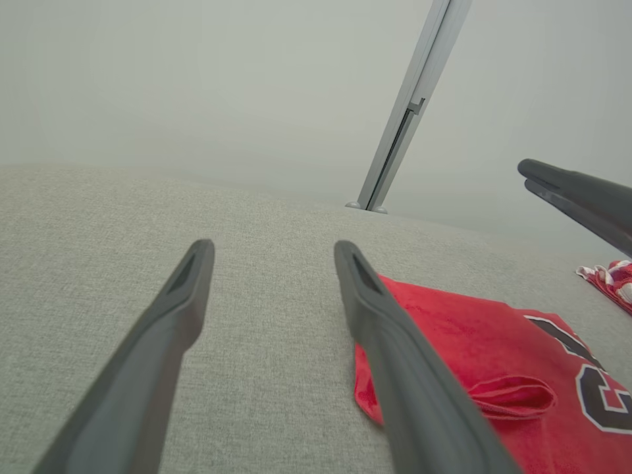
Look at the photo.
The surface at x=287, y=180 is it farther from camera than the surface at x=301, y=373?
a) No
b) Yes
b) Yes
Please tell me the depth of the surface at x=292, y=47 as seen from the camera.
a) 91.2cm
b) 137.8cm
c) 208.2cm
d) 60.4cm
d) 60.4cm
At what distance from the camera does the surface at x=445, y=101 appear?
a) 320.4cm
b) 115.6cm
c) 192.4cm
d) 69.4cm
d) 69.4cm
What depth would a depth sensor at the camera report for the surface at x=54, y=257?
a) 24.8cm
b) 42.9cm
a) 24.8cm
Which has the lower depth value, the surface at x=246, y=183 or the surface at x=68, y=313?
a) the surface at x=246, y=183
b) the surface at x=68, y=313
b) the surface at x=68, y=313
